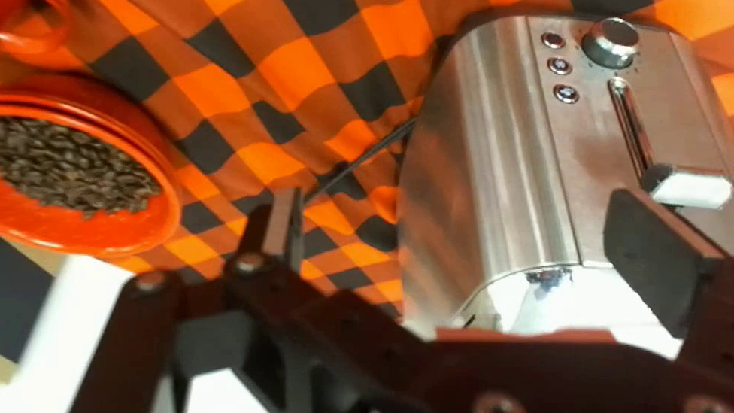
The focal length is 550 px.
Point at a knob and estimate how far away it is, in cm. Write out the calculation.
Location: (612, 42)
Edge pixels: (587, 31), (635, 55)
Span in pixels = sqrt((635 - 587)^2 + (55 - 31)^2) = 54 px
True span ≈ 2.5 cm
Depth = focal length * true span / span in pixels = 550 * 2.5 / 54 = 25.5 cm
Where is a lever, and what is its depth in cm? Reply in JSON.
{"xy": [690, 186], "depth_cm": 21.7}
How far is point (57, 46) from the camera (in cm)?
33.5
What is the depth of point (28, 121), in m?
0.352
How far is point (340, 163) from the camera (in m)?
0.408
